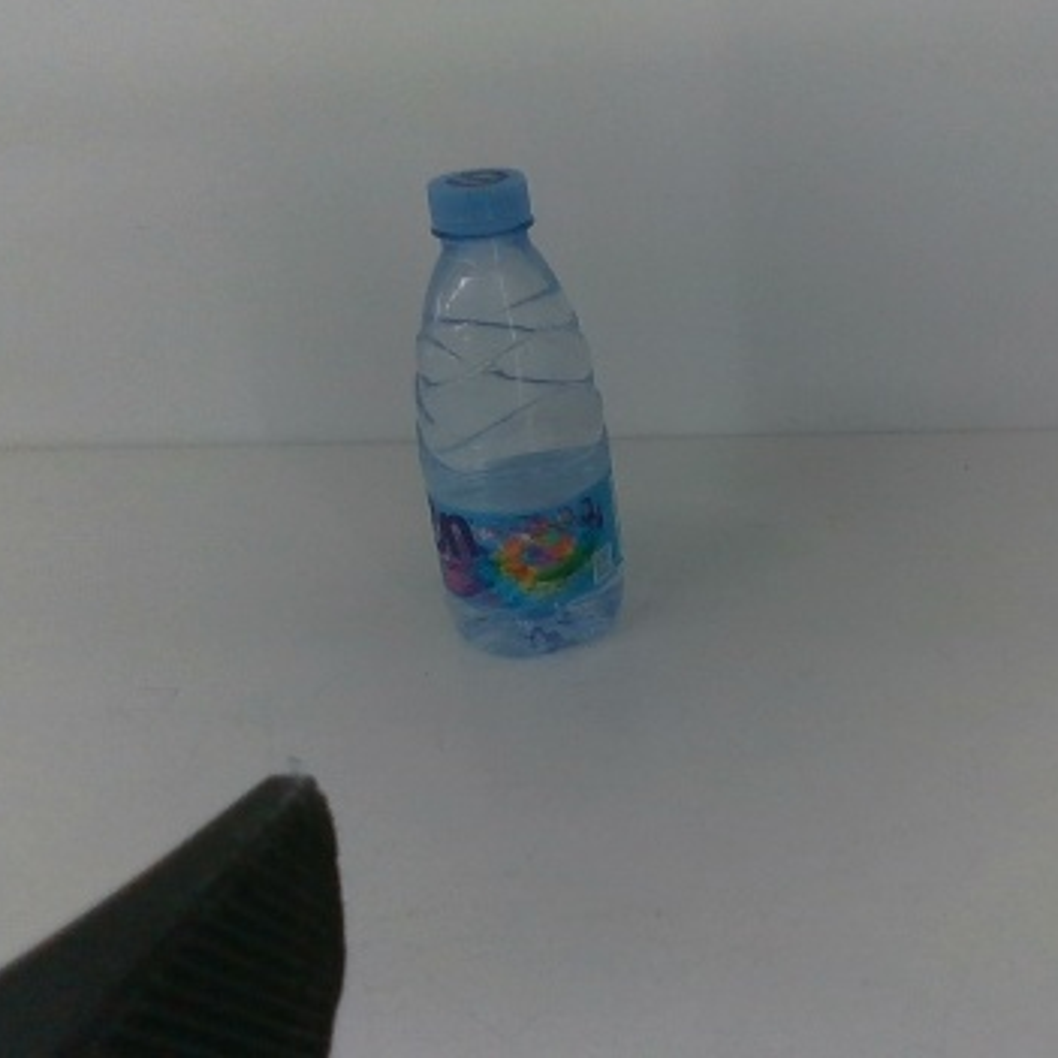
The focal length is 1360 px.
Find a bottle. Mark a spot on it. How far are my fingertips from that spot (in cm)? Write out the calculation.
Where the fingertips would meet: pixel (745, 890), depth ≈ 11.9 cm
Bottle: pixel (516, 465), depth ≈ 45.2 cm
Ahead = object depth - fingertip depth = 45.2 - 11.9 = 33.3 cm
Right of the fingertips ≈ -5.5 cm
Down from the fingertips ≈ -5.1 cm
Straight-line distance = √(ahead² + right² + down²) = √(33.3² + (-5.5)² + (-5.1)²) = 34.1 cm
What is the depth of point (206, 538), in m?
0.595
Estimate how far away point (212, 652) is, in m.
0.507
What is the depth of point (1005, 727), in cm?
43.2
